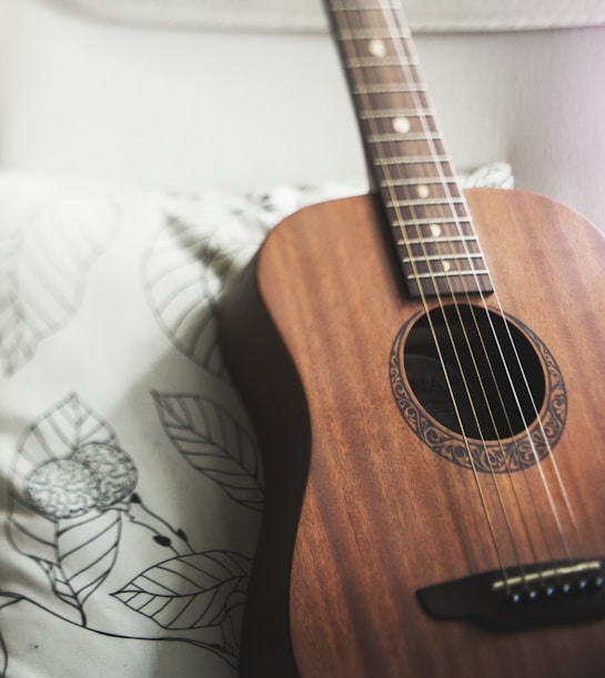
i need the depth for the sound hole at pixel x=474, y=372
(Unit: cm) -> Its depth is about 62.8 centimetres.
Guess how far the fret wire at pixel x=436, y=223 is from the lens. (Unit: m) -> It's 0.605 metres away.
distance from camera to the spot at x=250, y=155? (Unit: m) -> Depth: 0.795 metres.
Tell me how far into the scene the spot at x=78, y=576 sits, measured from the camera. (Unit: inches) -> Maybe 21.6 inches.
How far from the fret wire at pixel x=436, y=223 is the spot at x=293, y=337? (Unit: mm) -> Around 125 millimetres, point to point.
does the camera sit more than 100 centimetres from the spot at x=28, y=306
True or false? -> false
